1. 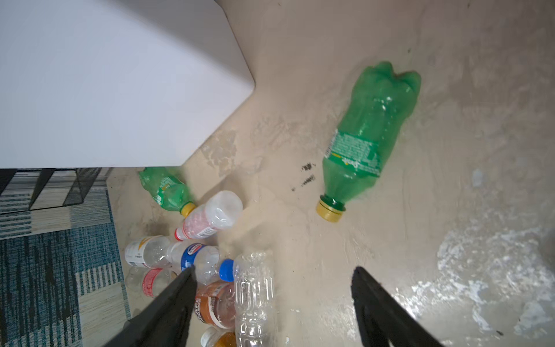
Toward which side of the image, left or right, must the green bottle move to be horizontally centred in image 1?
left
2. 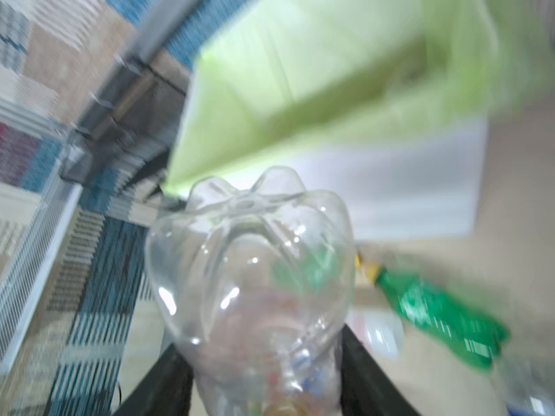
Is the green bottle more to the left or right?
right
